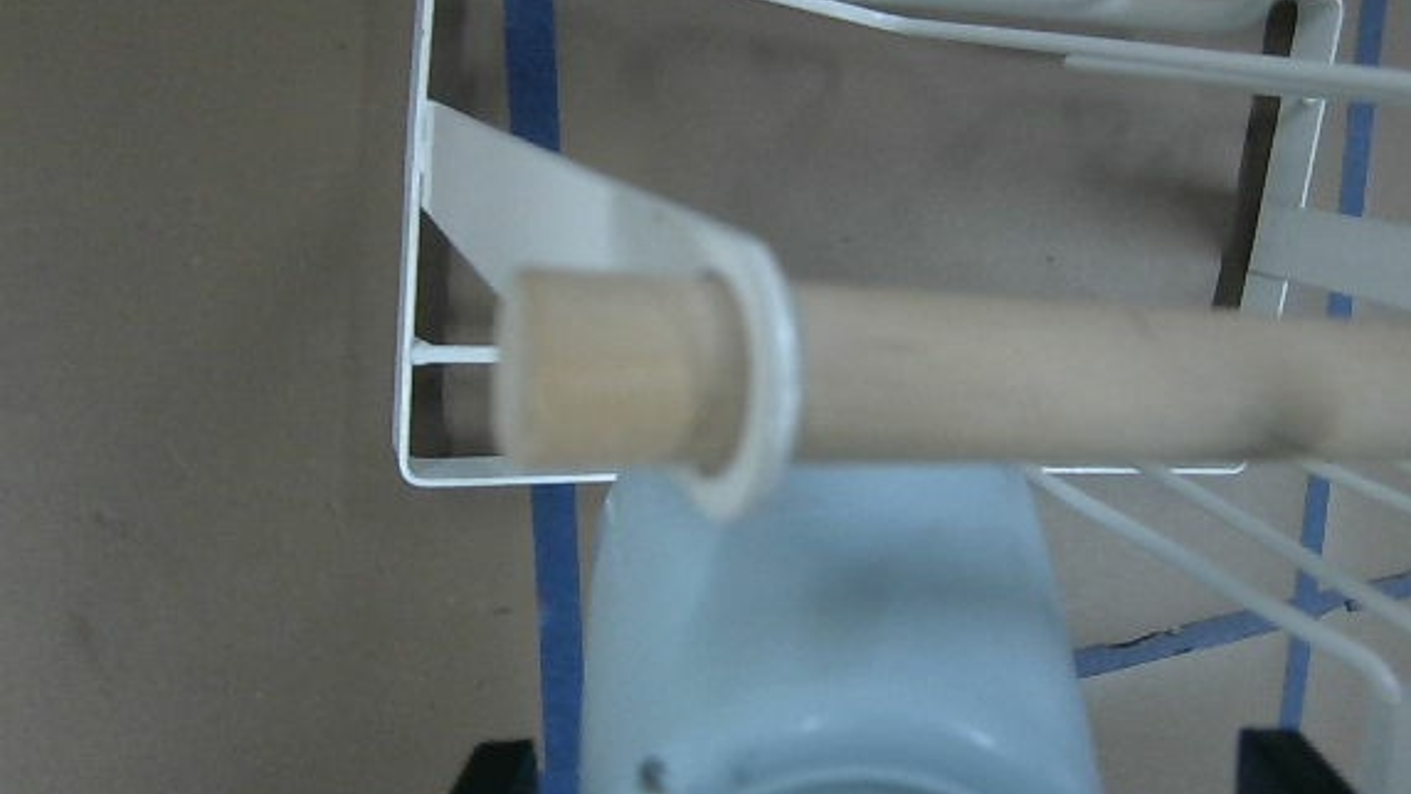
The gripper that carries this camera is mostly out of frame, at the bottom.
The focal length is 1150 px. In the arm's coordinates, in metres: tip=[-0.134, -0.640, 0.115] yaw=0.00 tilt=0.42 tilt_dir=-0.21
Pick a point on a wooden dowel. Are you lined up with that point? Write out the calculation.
Wooden dowel: pixel (622, 368)
Going straight down, the gripper lands at: (642, 509)
Offset right in the image ≈ -0.049 m
Offset up in the image ≈ 0.073 m
Image right, in the arm's axes = (cos(yaw), sin(yaw)) = (cos(0.00), sin(0.00)) = (1.000, 0.000)
Image up, in the arm's axes = (-sin(yaw), cos(yaw)) = (0.000, 1.000)
Move = offset right × image right + offset up × image up = -0.049 × (1.000, 0.000) + 0.073 × (0.000, 1.000) = (-0.049, 0.073) m
Target = tip + move = (-0.134, -0.640) + (-0.049, 0.073) = (-0.183, -0.567) m
Distance to move = √((-0.049)² + 0.073²) = 0.088 m
Lined up (within 0.02 m)? 0.088 ≥ 0.02, so no
